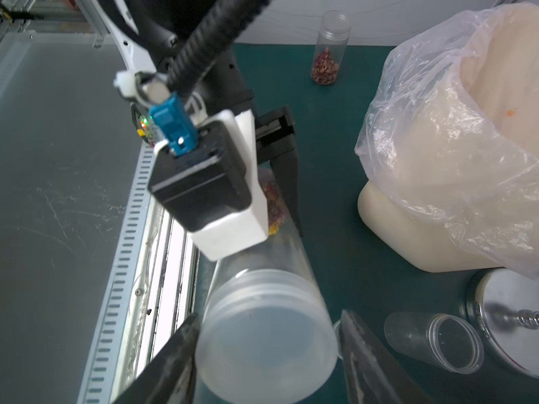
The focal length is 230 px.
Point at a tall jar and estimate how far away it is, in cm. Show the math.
Pixel: (335, 24)
Edge pixels: (316, 45), (344, 51)
Size in pixels = √((344 − 316)² + (51 − 45)²) = 29 px
Real size ≈ 6.1 cm
Distance = focal length × real size / size in pixels = 230 × 6.1 / 29 = 48.4 cm
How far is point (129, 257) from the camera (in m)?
0.38
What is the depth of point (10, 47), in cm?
58.3
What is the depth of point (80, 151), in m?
0.47
